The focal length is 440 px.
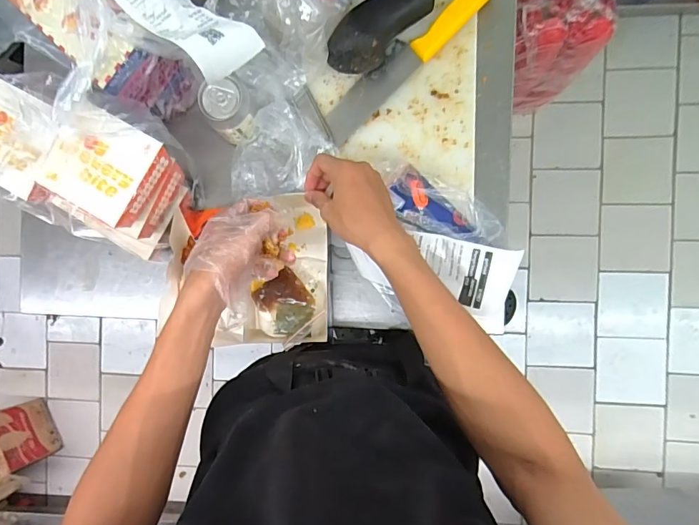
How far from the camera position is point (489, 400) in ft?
1.279

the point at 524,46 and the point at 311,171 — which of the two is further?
the point at 524,46

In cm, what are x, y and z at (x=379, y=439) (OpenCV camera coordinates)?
(2.5, 15.2, 37.2)

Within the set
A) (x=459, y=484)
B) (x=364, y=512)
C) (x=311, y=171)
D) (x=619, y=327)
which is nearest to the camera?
(x=364, y=512)

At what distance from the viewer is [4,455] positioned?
128.3cm

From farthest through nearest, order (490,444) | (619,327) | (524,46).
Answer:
(619,327), (524,46), (490,444)

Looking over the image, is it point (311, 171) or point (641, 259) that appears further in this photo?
point (641, 259)

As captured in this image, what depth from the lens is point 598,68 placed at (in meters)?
1.489

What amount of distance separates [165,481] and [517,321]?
4.155 feet

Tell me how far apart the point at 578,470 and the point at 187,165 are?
0.516 meters

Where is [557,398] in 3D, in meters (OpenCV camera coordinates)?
(0.648, 0.430, 1.410)

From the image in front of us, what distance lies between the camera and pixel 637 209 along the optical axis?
4.843 ft

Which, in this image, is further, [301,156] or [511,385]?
[301,156]

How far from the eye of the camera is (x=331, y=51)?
0.570 m

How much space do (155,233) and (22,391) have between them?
146.5 cm

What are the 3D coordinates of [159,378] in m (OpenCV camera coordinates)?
(-0.178, 0.108, 0.393)

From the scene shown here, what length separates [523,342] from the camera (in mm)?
1431

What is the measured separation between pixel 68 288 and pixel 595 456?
60.80 inches

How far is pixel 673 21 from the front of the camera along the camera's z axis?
152.0 centimetres

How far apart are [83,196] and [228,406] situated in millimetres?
283

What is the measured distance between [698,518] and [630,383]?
0.429 m

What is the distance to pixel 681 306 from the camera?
4.726 feet

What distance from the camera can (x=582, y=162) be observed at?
148.7 cm
